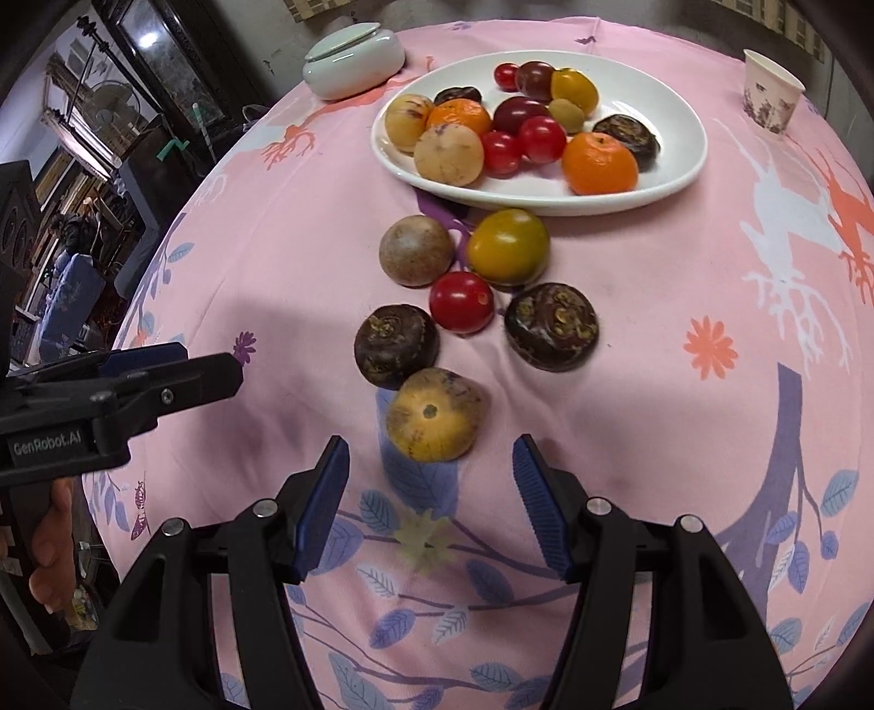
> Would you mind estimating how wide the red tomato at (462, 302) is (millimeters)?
30 millimeters
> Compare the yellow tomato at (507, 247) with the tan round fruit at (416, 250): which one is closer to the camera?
The yellow tomato
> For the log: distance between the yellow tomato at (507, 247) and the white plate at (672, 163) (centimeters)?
15.1 centimeters
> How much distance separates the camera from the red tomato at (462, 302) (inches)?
5.8 inches
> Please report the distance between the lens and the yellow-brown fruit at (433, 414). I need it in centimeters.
13.1 centimeters
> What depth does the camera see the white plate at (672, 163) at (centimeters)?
15.4 centimeters
